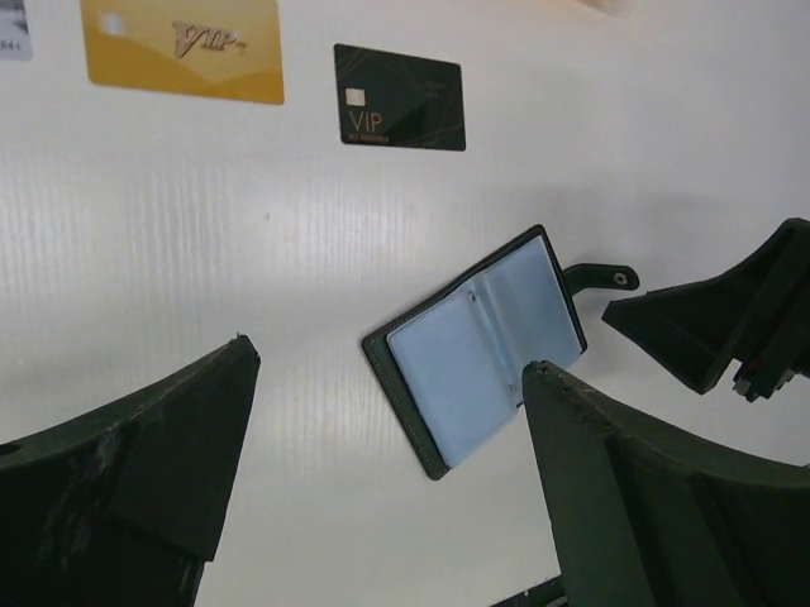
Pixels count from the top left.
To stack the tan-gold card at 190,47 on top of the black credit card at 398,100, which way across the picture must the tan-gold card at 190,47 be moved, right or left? Right
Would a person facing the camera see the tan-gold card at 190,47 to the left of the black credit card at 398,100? No
